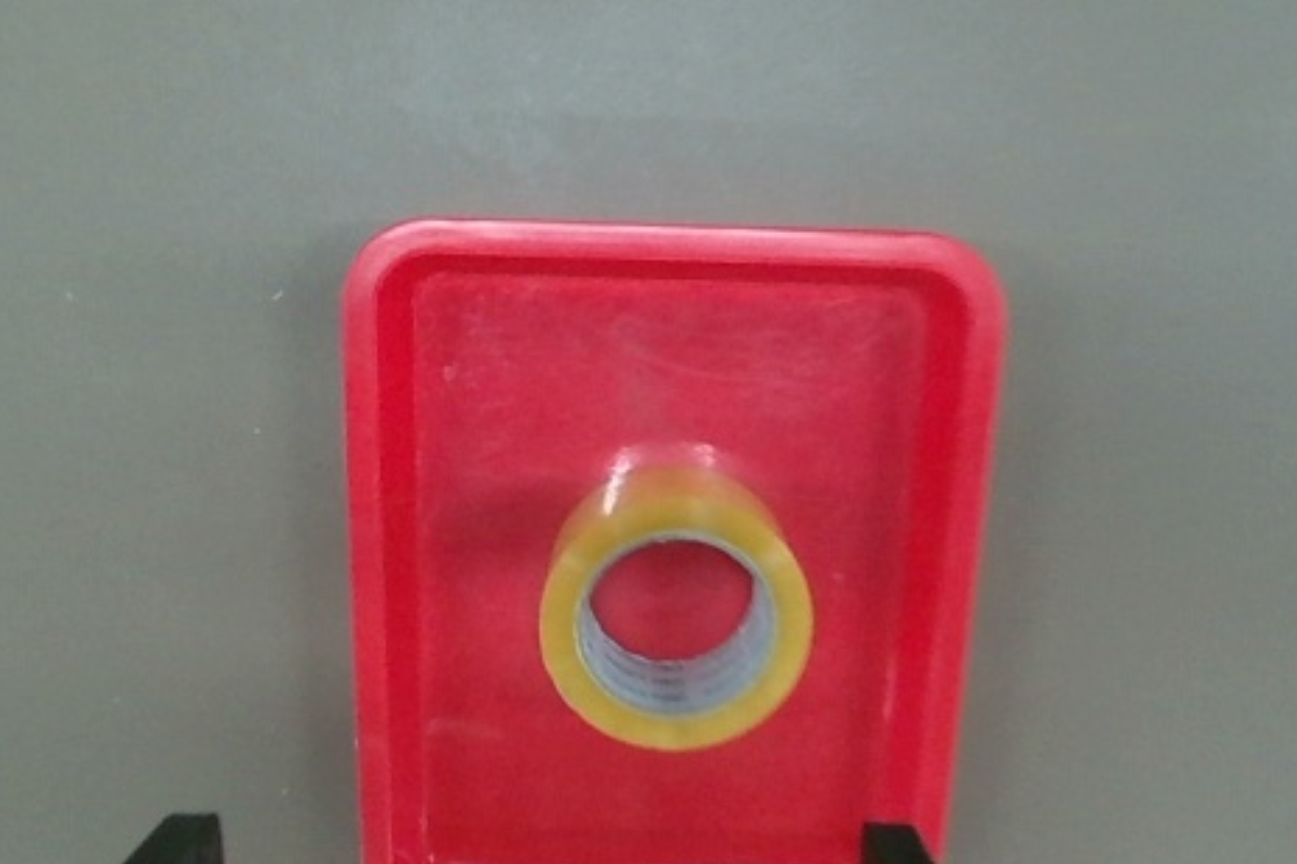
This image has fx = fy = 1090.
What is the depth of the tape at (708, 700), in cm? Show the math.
Real size ≈ 11.9 cm
Opposite edges: (676, 468), (676, 750)
Size in the image = 750 − 468 = 282 px
Depth = focal length × real size ÷ size in the image = 1090 × 11.9 ÷ 282 = 46.0 cm
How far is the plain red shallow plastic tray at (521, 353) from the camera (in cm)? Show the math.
Real size ≈ 26.4 cm
Opposite edges: (354, 581), (972, 591)
Size in the image = √((972 − 354)² + (591 − 581)²) = 618 px
Depth = focal length × real size ÷ size in the image = 1090 × 26.4 ÷ 618 = 46.6 cm
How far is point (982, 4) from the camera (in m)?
0.431
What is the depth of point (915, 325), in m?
0.461
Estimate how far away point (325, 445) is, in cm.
47.4
